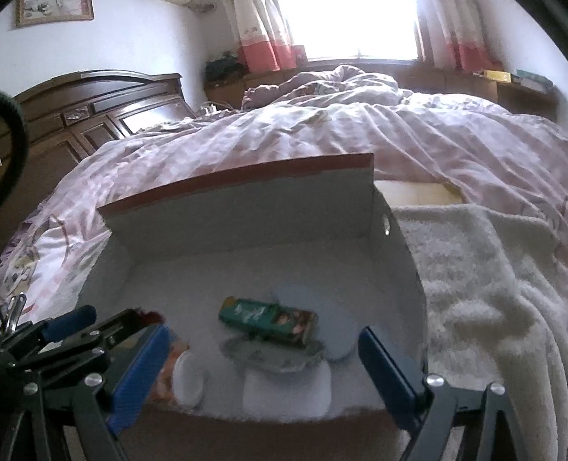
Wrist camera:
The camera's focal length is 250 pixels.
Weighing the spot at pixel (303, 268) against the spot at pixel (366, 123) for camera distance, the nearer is the spot at pixel (303, 268).
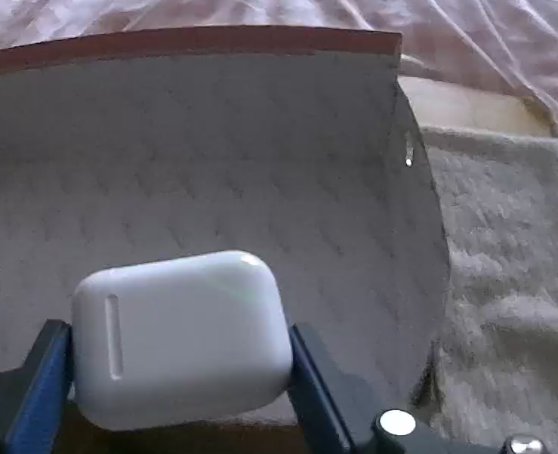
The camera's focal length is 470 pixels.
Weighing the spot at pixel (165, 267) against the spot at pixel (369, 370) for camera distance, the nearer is the spot at pixel (165, 267).
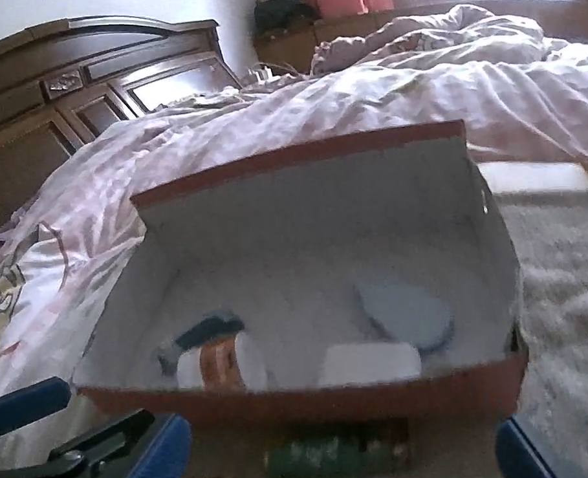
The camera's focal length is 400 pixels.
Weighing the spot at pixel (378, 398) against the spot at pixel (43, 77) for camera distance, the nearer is the spot at pixel (378, 398).
